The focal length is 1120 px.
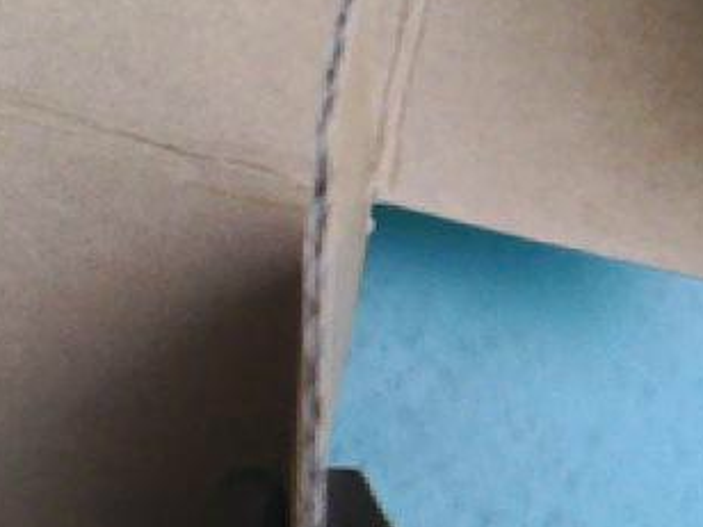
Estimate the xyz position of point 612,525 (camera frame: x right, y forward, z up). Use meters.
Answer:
(0.053, 0.235, -0.053)

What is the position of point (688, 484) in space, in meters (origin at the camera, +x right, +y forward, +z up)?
(0.069, 0.240, -0.046)

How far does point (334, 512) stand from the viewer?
0.11 metres

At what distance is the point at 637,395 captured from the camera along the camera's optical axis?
9.37 inches

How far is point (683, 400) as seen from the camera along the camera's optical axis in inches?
9.48

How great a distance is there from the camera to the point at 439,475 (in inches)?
8.84

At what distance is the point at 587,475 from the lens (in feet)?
0.77

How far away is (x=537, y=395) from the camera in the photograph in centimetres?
23.1

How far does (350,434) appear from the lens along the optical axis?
220 mm

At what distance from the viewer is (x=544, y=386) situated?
232 millimetres

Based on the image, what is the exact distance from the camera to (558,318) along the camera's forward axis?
234mm
